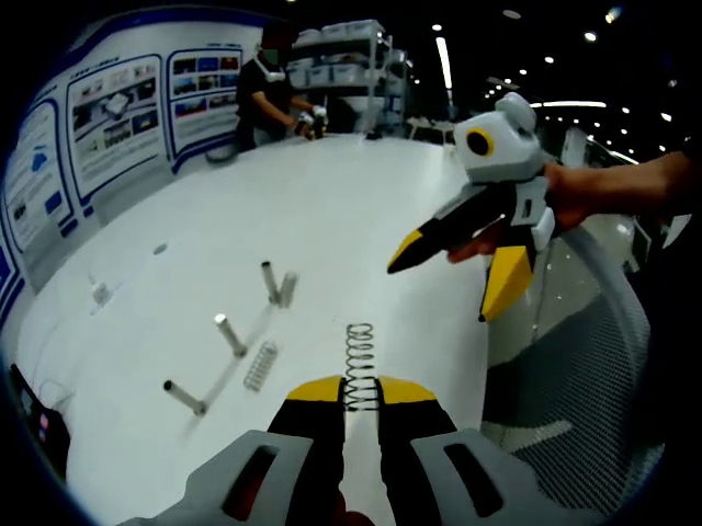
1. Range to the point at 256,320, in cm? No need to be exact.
Its depth is about 25 centimeters.
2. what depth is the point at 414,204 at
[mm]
522 millimeters, roughly.
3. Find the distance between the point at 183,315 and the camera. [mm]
248 millimeters.
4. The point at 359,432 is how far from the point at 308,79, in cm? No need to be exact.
About 289 centimeters, straight-line.
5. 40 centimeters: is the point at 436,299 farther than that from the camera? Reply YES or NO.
NO
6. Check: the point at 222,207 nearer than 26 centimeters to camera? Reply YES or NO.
NO
